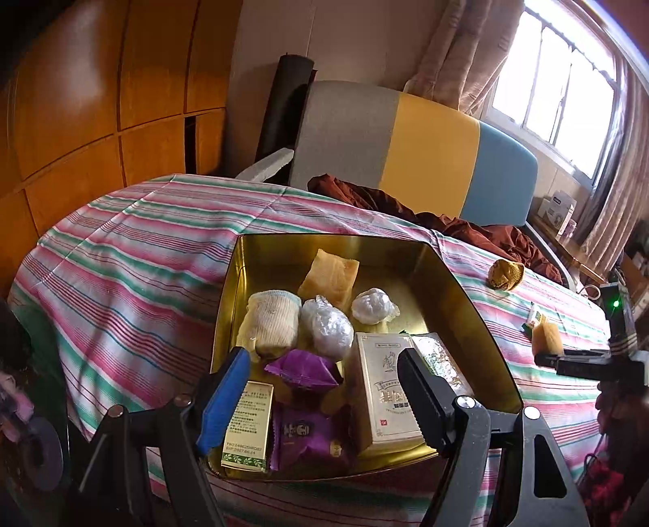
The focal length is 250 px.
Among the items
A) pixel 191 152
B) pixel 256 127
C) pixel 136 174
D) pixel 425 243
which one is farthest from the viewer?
pixel 256 127

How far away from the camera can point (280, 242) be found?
12.54 inches

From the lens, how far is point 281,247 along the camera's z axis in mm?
325

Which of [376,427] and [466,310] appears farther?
[466,310]

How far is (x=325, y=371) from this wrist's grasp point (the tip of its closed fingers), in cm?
6.2

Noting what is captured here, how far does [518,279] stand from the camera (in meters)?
0.36

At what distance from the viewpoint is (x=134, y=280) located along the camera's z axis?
0.903 ft

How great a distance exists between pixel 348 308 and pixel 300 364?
5.15 inches

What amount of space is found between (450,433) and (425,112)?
109.9 cm

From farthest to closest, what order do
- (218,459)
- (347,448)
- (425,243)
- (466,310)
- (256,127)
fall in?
(256,127), (425,243), (466,310), (347,448), (218,459)

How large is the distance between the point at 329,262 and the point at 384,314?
9.6cm

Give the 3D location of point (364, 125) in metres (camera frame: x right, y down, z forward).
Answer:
(0.165, -0.632, 0.842)

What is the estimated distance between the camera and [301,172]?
97.8 cm

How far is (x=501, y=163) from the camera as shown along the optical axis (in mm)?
786

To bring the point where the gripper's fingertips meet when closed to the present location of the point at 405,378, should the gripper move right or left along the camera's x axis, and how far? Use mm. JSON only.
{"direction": "right", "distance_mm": 36}

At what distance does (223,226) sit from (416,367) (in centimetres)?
39.0

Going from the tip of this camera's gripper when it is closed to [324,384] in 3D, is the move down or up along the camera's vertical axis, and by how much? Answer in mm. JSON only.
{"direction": "down", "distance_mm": 41}

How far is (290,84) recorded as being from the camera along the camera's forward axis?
0.85 metres

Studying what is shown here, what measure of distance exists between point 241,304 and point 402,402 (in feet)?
0.68

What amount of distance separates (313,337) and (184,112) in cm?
110.3

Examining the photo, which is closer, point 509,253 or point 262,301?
point 262,301

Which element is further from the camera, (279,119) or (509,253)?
(279,119)

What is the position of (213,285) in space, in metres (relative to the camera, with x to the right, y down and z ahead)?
(-0.140, 0.003, 0.299)

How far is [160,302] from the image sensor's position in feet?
0.85

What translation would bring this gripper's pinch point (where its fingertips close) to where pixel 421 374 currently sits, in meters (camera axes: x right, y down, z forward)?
(0.039, 0.001, -0.044)

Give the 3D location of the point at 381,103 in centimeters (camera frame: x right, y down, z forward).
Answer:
(23.9, -72.6, 79.3)

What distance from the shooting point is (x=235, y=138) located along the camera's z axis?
1141 mm
